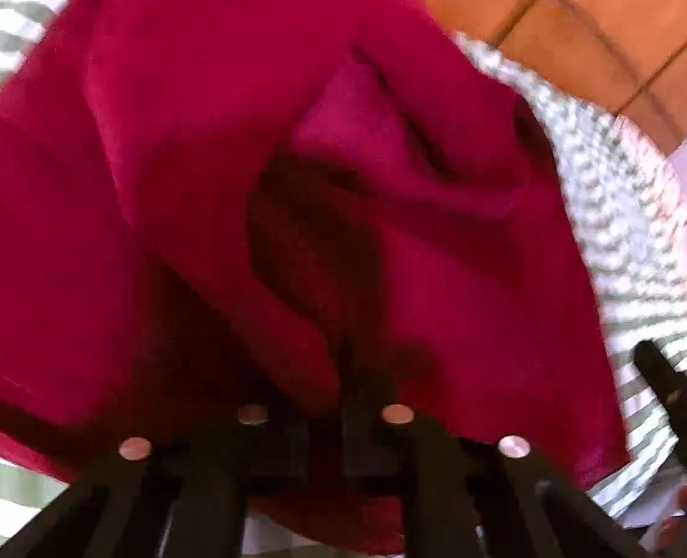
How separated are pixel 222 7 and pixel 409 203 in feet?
0.43

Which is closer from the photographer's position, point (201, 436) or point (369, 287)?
point (201, 436)

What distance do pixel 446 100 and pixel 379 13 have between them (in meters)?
0.07

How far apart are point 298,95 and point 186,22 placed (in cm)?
6.7

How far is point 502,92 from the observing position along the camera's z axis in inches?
8.45

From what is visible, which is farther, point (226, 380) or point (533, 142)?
point (533, 142)

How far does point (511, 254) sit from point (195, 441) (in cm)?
16.9

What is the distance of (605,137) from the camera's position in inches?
18.95

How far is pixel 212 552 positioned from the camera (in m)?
0.05

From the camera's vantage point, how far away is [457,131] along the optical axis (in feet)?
0.59

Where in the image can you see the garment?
(208, 183)

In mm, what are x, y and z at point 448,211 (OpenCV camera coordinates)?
(51, -32, 175)

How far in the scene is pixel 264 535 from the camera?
11.3 centimetres

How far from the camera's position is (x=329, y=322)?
0.14 meters

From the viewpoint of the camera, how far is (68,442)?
89 millimetres

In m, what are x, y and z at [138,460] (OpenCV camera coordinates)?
(-0.042, 0.040, 0.065)

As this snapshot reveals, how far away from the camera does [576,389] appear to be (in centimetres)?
16.8
